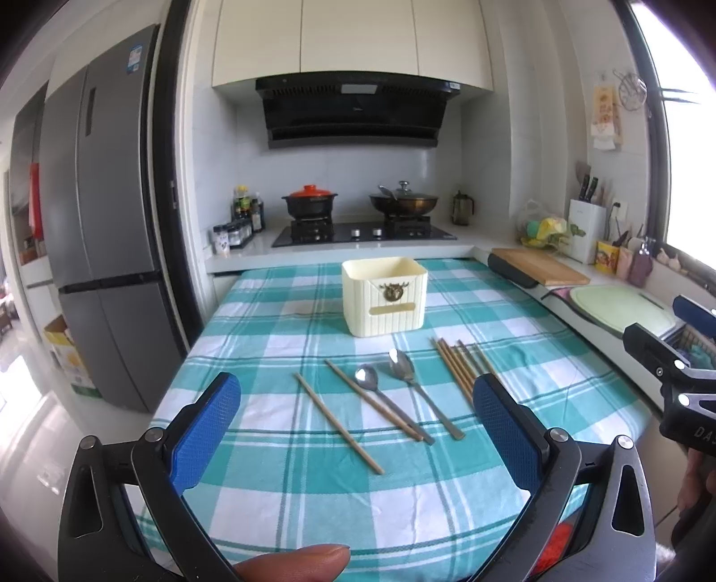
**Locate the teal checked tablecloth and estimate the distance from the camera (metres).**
269,484, 0.256 m

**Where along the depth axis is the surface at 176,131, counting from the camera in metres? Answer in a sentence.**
The camera sees the surface at 176,131 at a depth of 0.638 m.

